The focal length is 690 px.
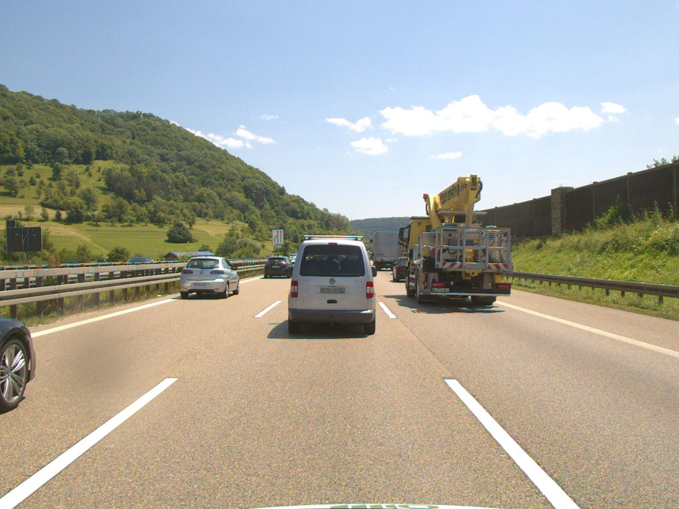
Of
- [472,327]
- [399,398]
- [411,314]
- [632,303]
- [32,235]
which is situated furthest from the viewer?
[32,235]

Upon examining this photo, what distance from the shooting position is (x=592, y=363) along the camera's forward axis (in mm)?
9876

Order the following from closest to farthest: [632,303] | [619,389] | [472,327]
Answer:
[619,389], [472,327], [632,303]

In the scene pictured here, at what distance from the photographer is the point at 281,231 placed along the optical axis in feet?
253

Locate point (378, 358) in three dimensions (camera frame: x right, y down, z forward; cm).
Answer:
(59, 150, 1034)

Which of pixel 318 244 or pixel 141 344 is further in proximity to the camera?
pixel 318 244

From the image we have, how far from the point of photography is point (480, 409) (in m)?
6.83

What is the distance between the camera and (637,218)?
3539 centimetres

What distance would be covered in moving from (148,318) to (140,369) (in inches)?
302

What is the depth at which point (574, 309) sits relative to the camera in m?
19.7

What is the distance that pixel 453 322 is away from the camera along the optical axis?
51.9ft

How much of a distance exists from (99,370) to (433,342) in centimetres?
569

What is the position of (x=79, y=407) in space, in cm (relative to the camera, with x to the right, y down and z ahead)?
(-261, 147, 693)

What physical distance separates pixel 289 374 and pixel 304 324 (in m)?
4.61

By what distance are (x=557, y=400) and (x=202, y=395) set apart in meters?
3.83

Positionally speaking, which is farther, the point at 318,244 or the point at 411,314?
the point at 411,314

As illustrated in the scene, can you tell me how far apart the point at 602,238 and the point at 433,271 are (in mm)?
17900

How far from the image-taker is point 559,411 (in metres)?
6.85

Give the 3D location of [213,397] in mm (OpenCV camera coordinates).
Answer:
(-1356, 1471, 7410)

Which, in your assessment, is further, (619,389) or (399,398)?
(619,389)

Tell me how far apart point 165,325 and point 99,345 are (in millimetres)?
3456

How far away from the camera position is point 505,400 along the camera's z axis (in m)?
7.32

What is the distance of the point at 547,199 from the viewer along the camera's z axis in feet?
168
